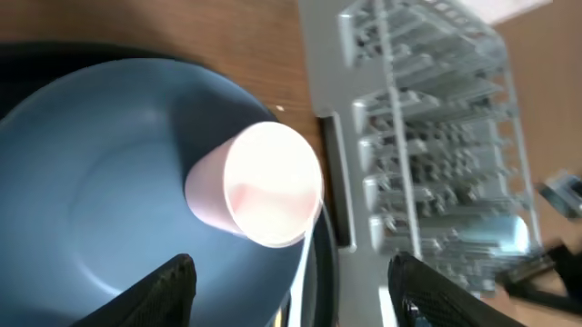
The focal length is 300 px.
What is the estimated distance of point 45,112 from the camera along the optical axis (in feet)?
0.493

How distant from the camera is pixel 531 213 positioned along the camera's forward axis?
58.3cm

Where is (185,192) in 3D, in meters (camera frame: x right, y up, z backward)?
(-0.084, -0.022, -0.229)

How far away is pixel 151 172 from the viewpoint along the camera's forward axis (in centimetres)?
21.7

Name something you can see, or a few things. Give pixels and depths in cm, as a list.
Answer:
- round dark-blue plate (91,182): 19.2 cm

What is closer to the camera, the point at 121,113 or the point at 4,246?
the point at 4,246

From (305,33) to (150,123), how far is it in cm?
21.7

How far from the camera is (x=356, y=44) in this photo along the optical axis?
307 mm

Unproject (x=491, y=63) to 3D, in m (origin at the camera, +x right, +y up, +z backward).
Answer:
(0.408, 0.207, -0.603)

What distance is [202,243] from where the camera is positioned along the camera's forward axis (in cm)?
23.4

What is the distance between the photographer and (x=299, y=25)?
35.1 cm

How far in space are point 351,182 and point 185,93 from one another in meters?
0.184

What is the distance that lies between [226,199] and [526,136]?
0.830m

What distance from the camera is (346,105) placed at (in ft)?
1.015

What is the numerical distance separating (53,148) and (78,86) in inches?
1.58

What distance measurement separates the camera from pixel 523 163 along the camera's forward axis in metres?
0.586

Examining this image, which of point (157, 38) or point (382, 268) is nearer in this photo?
point (157, 38)

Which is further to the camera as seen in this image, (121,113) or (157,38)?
(157,38)
